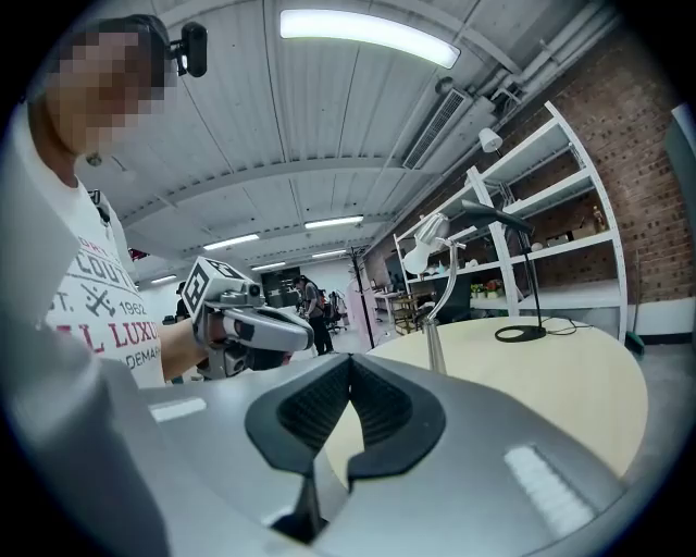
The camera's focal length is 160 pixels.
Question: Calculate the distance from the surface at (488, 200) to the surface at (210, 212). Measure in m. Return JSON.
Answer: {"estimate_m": 3.905}

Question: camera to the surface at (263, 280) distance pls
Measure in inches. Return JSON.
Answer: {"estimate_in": 195.7}

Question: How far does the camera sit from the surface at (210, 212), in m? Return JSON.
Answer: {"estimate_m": 2.271}

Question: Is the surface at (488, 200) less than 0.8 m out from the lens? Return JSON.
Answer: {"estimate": false}

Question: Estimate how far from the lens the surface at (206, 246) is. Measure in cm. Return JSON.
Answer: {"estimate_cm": 263.3}

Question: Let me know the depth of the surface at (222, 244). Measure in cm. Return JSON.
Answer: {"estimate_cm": 274.2}

